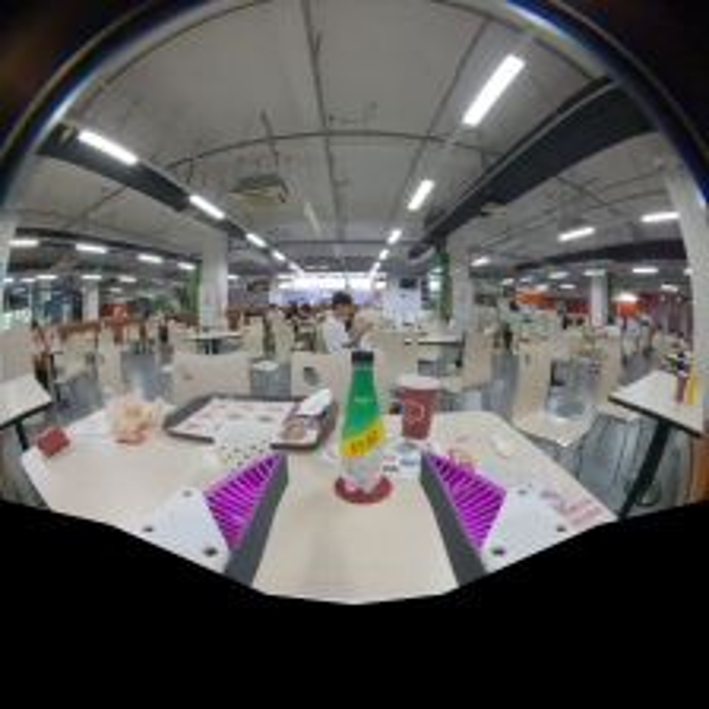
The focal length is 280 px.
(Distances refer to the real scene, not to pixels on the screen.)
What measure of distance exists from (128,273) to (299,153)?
6442 millimetres

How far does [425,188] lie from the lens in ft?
11.137

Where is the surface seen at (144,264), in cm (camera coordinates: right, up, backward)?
(-636.3, 266.2, -608.7)

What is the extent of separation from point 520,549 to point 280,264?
8291 mm

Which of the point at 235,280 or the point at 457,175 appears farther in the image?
the point at 235,280

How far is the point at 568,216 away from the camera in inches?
151.09

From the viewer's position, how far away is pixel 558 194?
343.4cm

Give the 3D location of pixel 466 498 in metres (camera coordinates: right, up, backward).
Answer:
(0.046, -0.060, -0.097)

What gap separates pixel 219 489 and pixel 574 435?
1.571 m

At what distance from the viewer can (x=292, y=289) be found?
7626 mm

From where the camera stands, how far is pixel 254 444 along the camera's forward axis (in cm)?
37.0

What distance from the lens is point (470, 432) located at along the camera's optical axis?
58.2 centimetres

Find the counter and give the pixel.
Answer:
[128, 476]

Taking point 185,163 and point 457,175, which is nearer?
point 185,163

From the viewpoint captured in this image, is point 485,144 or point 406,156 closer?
point 485,144

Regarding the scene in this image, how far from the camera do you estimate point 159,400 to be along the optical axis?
563mm

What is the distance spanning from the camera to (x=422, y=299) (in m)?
7.261

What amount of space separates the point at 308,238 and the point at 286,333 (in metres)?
4.482
